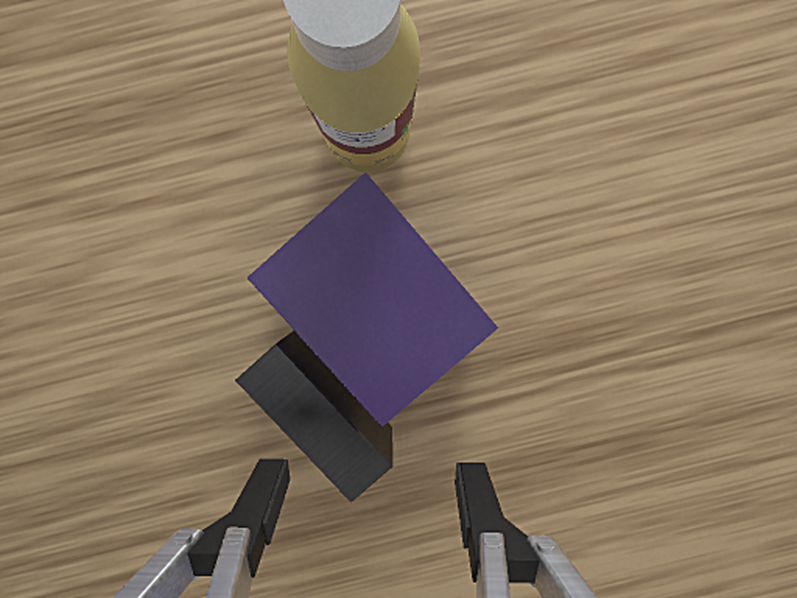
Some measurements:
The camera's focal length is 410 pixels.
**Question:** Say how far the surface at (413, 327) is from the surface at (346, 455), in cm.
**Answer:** 6.5 centimetres.

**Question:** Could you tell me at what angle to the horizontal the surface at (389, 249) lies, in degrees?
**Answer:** 0 deg.

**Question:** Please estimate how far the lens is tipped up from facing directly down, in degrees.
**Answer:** 5 deg.

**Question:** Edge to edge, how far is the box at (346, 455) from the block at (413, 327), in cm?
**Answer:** 1.1 centimetres.

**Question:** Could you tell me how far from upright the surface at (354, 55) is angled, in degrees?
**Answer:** 0 deg.

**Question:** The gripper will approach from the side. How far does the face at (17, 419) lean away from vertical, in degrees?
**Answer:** 90 deg.

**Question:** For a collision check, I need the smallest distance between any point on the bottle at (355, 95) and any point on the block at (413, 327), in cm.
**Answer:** 1.1 centimetres.

